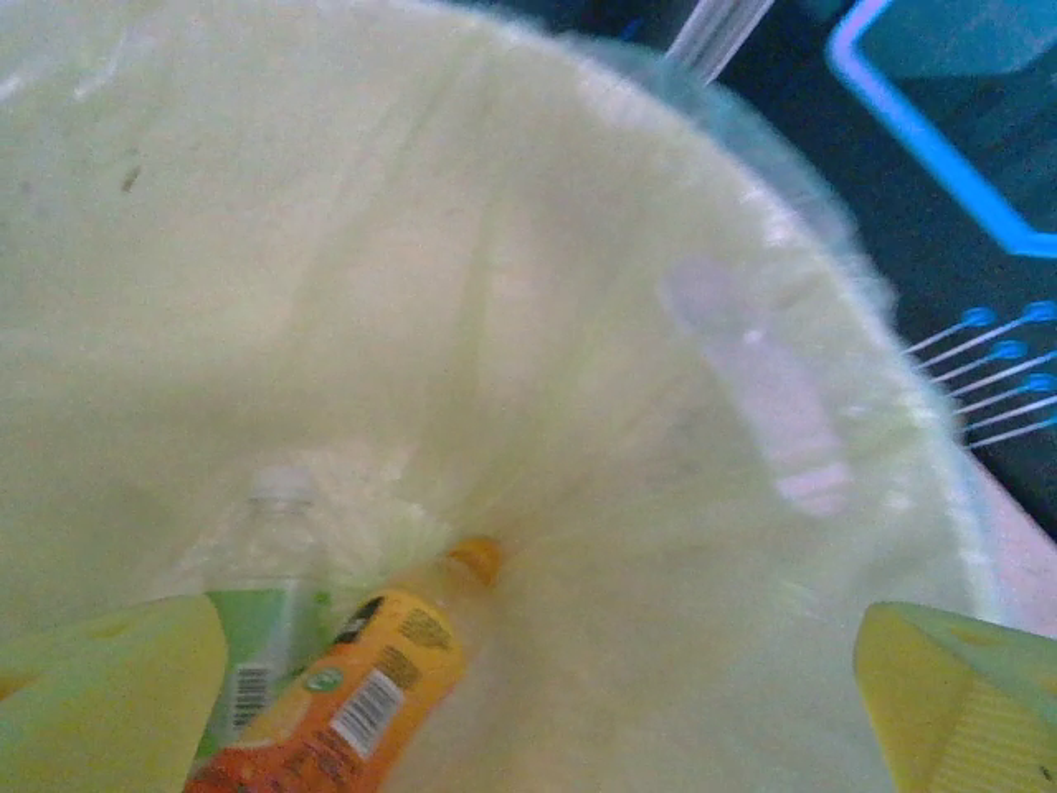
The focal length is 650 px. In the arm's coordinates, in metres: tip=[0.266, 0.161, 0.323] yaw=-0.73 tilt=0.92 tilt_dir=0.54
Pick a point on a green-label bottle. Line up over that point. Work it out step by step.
Green-label bottle: pixel (265, 570)
Spot straight below the gripper: (360, 650)
Offset right in the picture ≈ -0.048 m
Offset up in the picture ≈ 0.042 m
Picture right, in the arm's axes = (cos(yaw), sin(yaw)) = (cos(-0.73), sin(-0.73)) = (0.745, -0.667)
Picture up, in the arm's axes = (-sin(yaw), cos(yaw)) = (0.667, 0.745)
Move = offset right · picture right + offset up · picture up = -0.048 · (0.745, -0.667) + 0.042 · (0.667, 0.745) = (-0.008, 0.063) m
Goal = tip + move = (0.266, 0.161) + (-0.008, 0.063) = (0.258, 0.224) m
Distance to move = √((-0.008)² + 0.063²) = 0.064 m
Lined up before moving (within 0.02 m)? 0.064 ≥ 0.02, so no
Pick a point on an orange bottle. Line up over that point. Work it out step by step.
Orange bottle: pixel (357, 702)
Spot straight below the gripper: (360, 650)
Offset right in the picture ≈ 0.000 m
Offset up in the picture ≈ -0.021 m
Picture right, in the arm's axes = (cos(yaw), sin(yaw)) = (cos(-0.73), sin(-0.73)) = (0.745, -0.667)
Picture up, in the arm's axes = (-sin(yaw), cos(yaw)) = (0.667, 0.745)
Move = offset right · picture right + offset up · picture up = 0.000 · (0.745, -0.667) + (-0.021) · (0.667, 0.745) = (-0.014, -0.016) m
Goal = tip + move = (0.266, 0.161) + (-0.014, -0.016) = (0.252, 0.145) m
Distance to move = √((-0.014)² + (-0.016)²) = 0.021 m
Lined up before moving (within 0.02 m)? 0.021 ≥ 0.02, so no
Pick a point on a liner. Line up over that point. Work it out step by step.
Liner: pixel (580, 413)
Spot straight below the gripper: (360, 650)
Offset right in the picture ≈ 0.073 m
Offset up in the picture ≈ 0.094 m
Picture right, in the arm's axes = (cos(yaw), sin(yaw)) = (cos(-0.73), sin(-0.73)) = (0.745, -0.667)
Picture up, in the arm's axes = (-sin(yaw), cos(yaw)) = (0.667, 0.745)
Move = offset right · picture right + offset up · picture up = 0.073 · (0.745, -0.667) + 0.094 · (0.667, 0.745) = (0.117, 0.021) m
Goal = tip + move = (0.266, 0.161) + (0.117, 0.021) = (0.383, 0.182) m
Distance to move = √(0.117² + 0.021²) = 0.119 m
Lined up before moving (within 0.02 m)? 0.119 ≥ 0.02, so no
